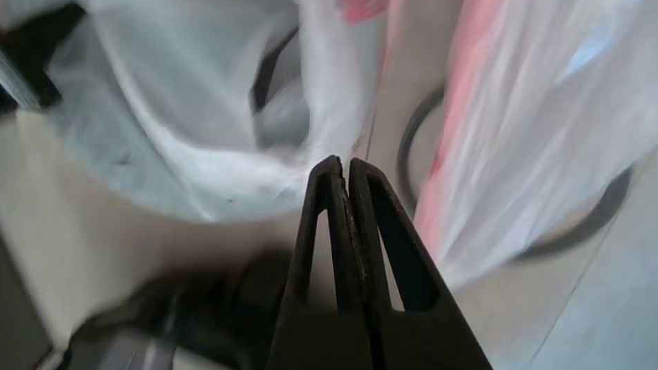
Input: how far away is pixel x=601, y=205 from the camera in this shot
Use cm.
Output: ~53.6 cm
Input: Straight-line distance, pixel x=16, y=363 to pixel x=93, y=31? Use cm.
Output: ~115.2 cm
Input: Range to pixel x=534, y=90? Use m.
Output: ~0.336 m
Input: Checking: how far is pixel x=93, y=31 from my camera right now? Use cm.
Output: ~31.5 cm
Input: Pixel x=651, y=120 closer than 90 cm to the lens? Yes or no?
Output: Yes
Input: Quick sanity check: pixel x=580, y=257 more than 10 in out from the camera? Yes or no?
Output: Yes
